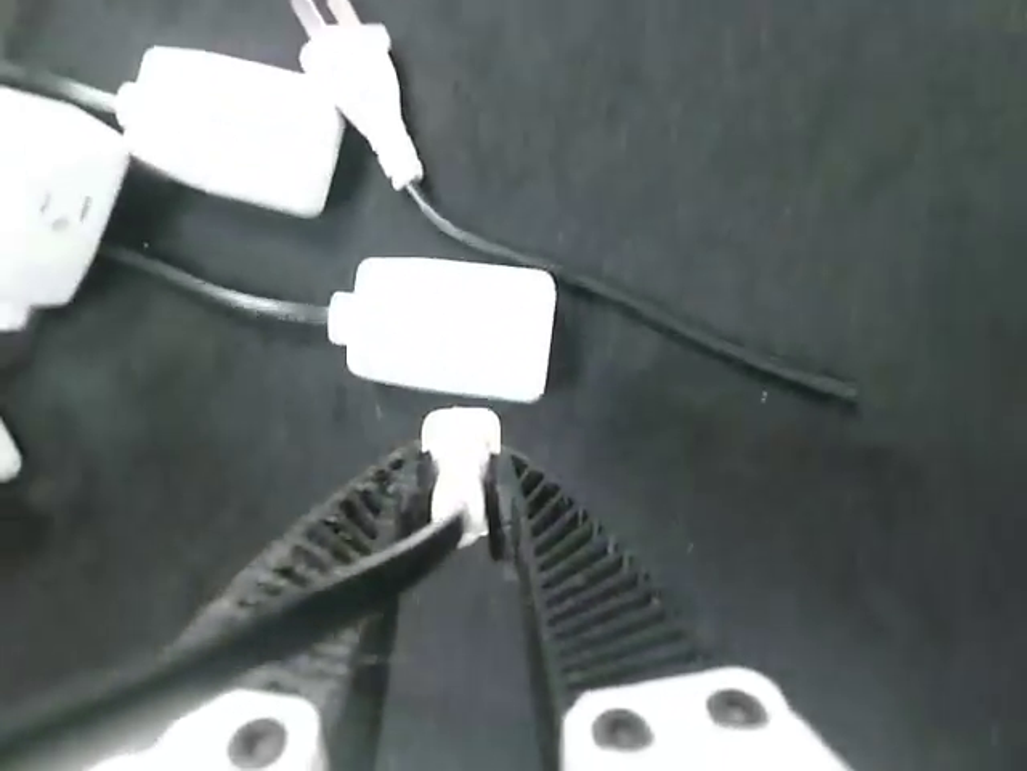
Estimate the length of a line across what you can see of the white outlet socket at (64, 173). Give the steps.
Real size ~ 5.0 cm
Edge pixels: (64, 103), (64, 302)
Apparent size = 302 - 103 = 199 px
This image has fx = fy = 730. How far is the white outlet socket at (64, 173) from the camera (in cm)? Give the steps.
Distance from the camera = focal length * real size / apparent size = 730 * 5.0 / 199 = 18.3 cm
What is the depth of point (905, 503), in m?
0.187
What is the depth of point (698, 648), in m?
0.088
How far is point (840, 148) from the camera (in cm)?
19.5
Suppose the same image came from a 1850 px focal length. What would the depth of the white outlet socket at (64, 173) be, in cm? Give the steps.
Distance from the camera = focal length * real size / apparent size = 1850 * 5.0 / 199 = 46.5 cm
